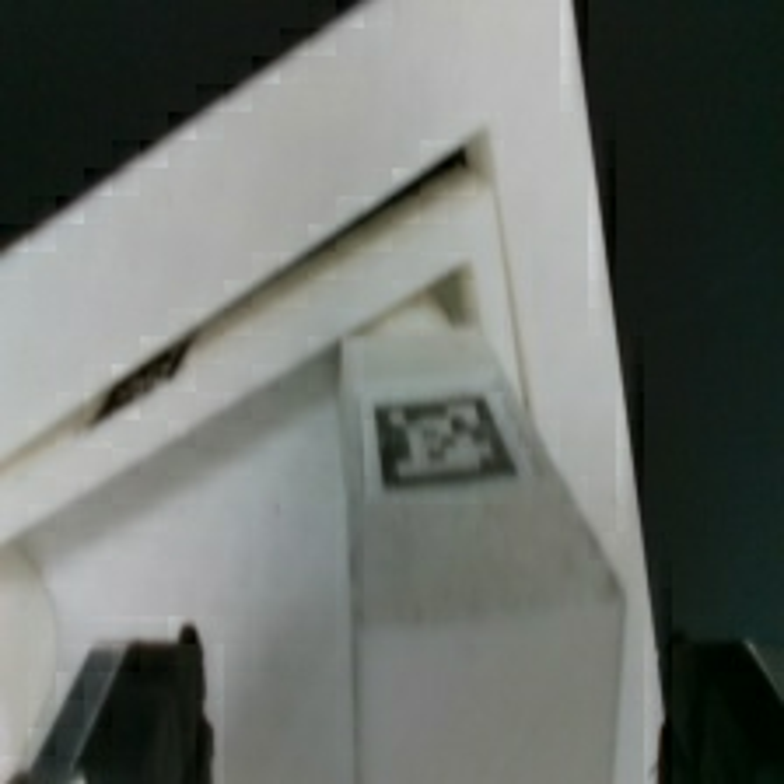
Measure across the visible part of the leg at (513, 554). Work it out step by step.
Physical span: about 3.0 cm
Edges: (353, 562), (601, 551)
Span in the image = sqrt((601 - 353)^2 + (562 - 551)^2) = 248 px
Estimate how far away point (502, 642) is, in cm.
6.1
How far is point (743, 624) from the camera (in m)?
0.18
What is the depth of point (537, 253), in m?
0.12
